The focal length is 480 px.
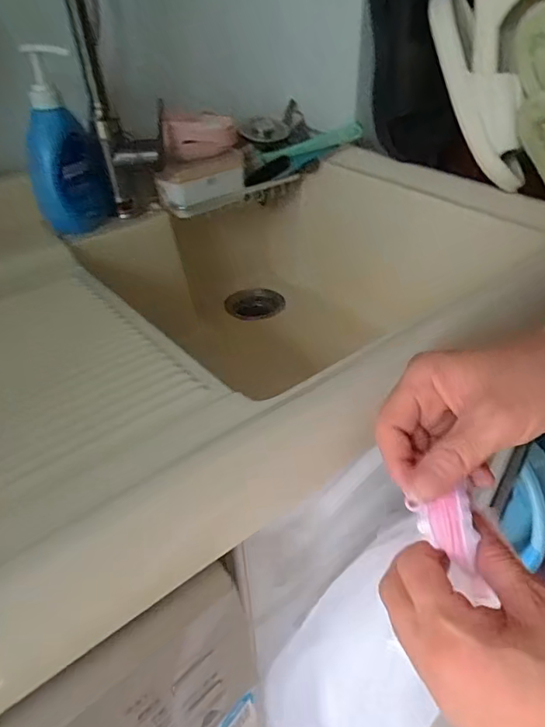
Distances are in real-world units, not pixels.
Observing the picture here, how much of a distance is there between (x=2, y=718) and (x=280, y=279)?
0.752m

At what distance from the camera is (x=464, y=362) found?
26.1cm

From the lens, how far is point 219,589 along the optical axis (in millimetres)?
320

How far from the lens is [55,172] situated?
2.083 feet

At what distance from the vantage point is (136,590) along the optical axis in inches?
11.82

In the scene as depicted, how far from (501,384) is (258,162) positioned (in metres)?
0.663

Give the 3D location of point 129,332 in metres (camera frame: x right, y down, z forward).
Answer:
(-0.141, -0.031, 0.476)

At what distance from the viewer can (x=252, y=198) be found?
79.0 centimetres

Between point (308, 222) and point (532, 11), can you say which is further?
point (308, 222)

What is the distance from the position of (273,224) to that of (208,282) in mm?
152

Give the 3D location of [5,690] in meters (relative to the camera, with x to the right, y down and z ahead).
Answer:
(-0.147, 0.180, 0.267)

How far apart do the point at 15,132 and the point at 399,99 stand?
60.4 cm

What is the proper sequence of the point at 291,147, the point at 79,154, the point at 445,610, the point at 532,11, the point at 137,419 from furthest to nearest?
the point at 291,147
the point at 79,154
the point at 532,11
the point at 137,419
the point at 445,610

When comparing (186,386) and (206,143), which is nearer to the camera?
(186,386)

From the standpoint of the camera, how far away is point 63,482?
0.327 meters

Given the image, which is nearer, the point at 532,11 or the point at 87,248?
the point at 532,11

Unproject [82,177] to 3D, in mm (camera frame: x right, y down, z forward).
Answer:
(-257, -252, 656)

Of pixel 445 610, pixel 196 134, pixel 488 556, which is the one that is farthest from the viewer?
pixel 196 134

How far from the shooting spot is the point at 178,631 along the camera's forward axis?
0.999 feet

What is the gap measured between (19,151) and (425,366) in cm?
68.6

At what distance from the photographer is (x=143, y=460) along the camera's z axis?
12.83 inches

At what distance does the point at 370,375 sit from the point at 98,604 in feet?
0.763

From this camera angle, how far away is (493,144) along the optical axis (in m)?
0.643
